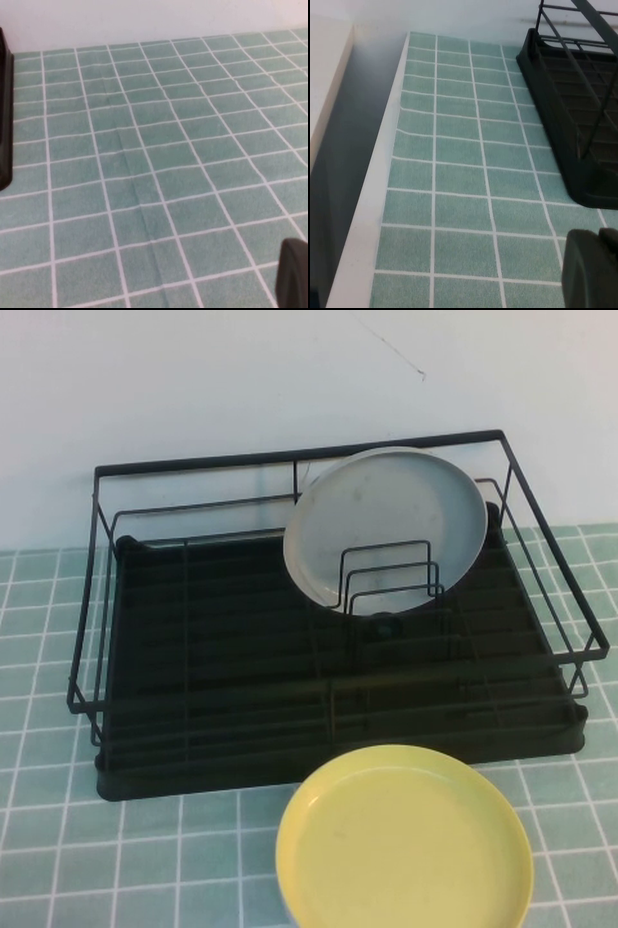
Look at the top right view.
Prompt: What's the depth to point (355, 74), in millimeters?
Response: Its depth is about 644 millimeters.

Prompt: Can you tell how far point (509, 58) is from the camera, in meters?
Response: Approximately 0.587 meters.

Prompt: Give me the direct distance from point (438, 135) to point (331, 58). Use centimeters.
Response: Best guess: 20.5 centimeters.

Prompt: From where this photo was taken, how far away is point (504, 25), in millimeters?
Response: Looks like 599 millimeters.

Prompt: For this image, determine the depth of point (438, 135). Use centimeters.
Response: The depth is 40.8 centimeters.

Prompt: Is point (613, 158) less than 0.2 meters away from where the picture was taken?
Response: nope

